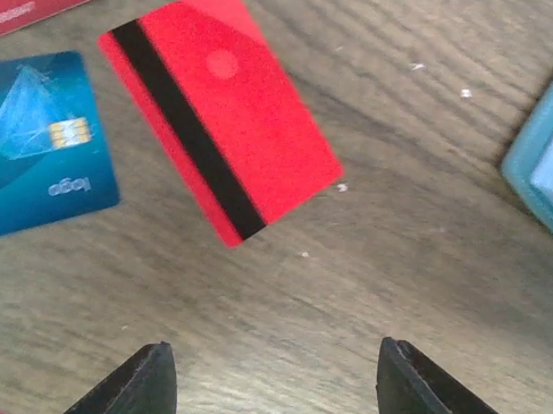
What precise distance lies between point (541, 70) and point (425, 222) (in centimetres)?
9.7

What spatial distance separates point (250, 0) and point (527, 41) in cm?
13.1

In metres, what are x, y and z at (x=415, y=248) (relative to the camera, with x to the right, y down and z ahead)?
(0.055, 0.017, 0.177)

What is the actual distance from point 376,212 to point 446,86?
0.212 feet

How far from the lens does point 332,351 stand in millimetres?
163

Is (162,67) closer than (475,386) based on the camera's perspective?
Yes

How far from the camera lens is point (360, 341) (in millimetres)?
167

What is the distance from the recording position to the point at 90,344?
0.14 meters

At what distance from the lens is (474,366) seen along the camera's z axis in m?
0.18

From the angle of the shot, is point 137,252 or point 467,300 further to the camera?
point 467,300

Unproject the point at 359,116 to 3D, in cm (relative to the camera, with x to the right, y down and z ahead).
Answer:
(3.3, -3.6, 17.5)

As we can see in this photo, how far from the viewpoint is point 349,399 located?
0.16 m

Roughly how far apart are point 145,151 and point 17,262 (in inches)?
2.09

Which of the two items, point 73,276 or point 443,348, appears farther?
point 443,348

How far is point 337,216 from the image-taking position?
6.64 inches

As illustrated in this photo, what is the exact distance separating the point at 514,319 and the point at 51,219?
0.18 metres

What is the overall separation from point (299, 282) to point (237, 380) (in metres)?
0.04

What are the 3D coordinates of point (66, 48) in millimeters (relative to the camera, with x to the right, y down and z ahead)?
(-70, -53, 146)

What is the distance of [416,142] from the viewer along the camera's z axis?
7.14 inches

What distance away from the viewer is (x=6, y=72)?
140mm

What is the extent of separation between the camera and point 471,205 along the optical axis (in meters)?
0.19
